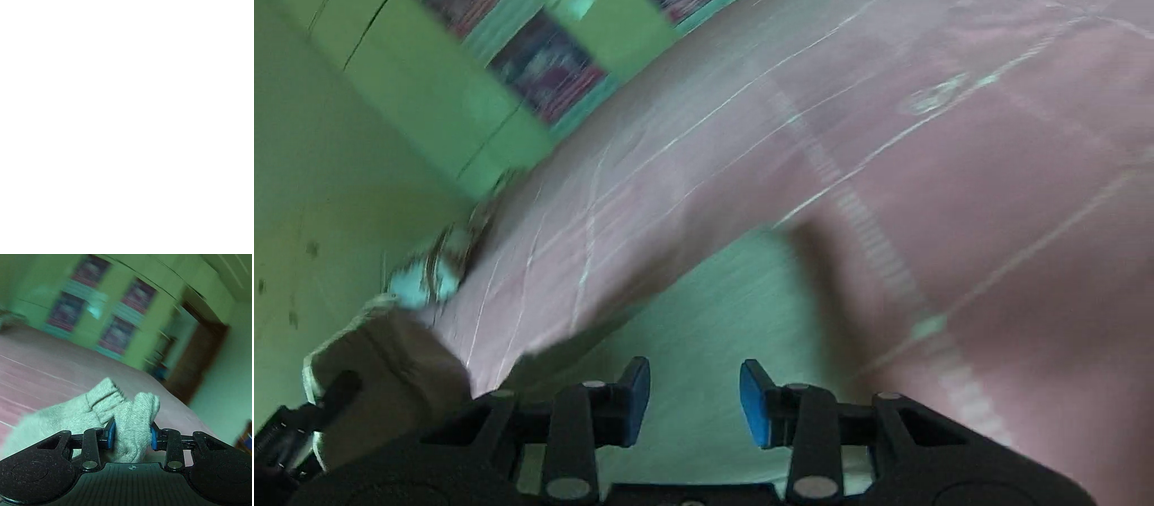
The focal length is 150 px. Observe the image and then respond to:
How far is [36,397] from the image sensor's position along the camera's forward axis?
0.32 m

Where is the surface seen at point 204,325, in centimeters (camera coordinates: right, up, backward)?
(168.8, 123.3, -271.1)

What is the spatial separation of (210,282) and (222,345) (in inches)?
47.89

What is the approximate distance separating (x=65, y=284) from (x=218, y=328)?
2.73m

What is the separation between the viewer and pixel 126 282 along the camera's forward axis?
1.59m

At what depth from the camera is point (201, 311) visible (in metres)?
2.48

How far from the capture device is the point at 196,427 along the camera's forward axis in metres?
0.66

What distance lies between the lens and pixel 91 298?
1567mm

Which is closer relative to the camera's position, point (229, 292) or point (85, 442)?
point (85, 442)

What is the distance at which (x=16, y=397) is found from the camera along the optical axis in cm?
27.8

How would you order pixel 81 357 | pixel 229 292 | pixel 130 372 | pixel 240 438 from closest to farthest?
1. pixel 81 357
2. pixel 130 372
3. pixel 240 438
4. pixel 229 292

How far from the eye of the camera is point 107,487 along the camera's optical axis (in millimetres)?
46

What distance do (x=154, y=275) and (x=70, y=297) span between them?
46.11 inches

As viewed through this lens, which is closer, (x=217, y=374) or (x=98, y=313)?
(x=98, y=313)

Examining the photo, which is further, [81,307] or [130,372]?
[81,307]

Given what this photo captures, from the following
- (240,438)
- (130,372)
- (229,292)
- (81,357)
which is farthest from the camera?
(229,292)

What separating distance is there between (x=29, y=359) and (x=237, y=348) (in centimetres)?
281.6

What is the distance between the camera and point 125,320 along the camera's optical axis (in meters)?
1.82

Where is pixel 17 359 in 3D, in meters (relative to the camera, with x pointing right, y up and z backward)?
(-0.402, 0.082, -0.428)

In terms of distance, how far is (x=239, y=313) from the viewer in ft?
6.62

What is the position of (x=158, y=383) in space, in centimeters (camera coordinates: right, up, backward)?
(28.1, -3.2, -126.0)

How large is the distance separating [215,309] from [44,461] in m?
3.02

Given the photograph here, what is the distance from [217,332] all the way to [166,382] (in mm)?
1581
